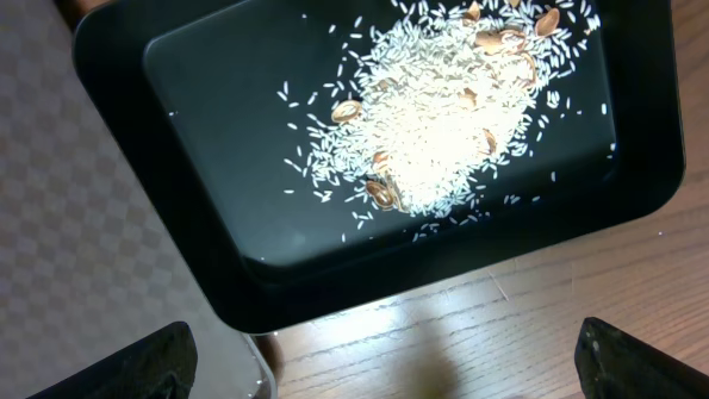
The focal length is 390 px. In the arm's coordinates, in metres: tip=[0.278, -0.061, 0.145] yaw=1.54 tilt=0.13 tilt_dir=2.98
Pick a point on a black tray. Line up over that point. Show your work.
Black tray: at (186, 63)
Spot straight below the gripper: (374, 195)
Error right in the picture ≈ -0.107 m
Error up in the picture ≈ 0.077 m
Picture right, in the arm's axes = (cos(yaw), sin(yaw)) = (cos(1.54), sin(1.54)) = (0.031, 1.000)
Picture up, in the arm's axes = (-sin(yaw), cos(yaw)) = (-1.000, 0.031)
Move = error right · picture right + error up · picture up = -0.107 · (0.031, 1.000) + 0.077 · (-1.000, 0.031) = (-0.080, -0.105) m
Goal = tip + move = (0.278, -0.061) + (-0.080, -0.105) = (0.198, -0.166) m
Length of the move = √((-0.080)² + (-0.105)²) = 0.132 m
Already lined up (within 0.02 m)? 0.132 ≥ 0.02, so no
